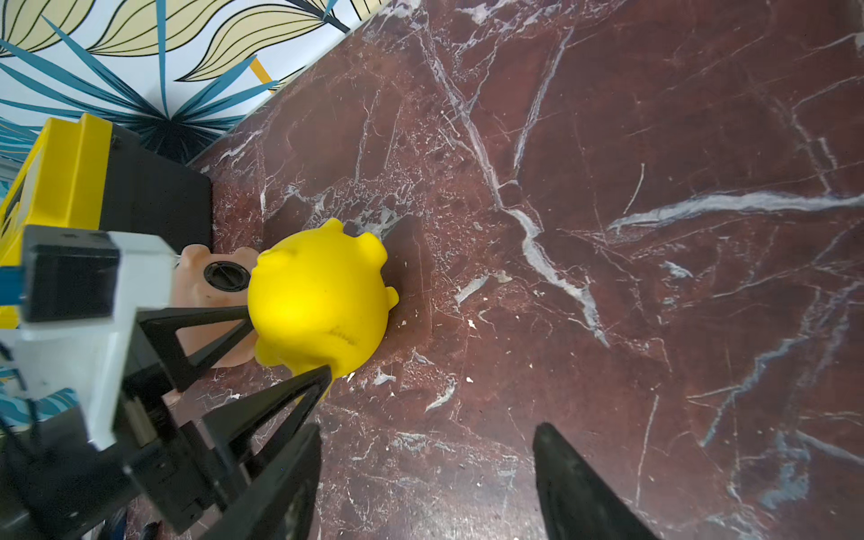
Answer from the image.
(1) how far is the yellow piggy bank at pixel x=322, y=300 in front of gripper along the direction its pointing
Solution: 11.0cm.
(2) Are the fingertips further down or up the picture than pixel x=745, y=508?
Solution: Up.
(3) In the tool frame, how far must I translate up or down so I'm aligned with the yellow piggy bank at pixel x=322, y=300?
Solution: Down 2.3cm.
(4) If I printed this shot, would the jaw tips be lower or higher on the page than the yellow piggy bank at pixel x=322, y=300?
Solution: Lower.
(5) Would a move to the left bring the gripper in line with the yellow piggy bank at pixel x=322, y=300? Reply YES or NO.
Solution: YES.
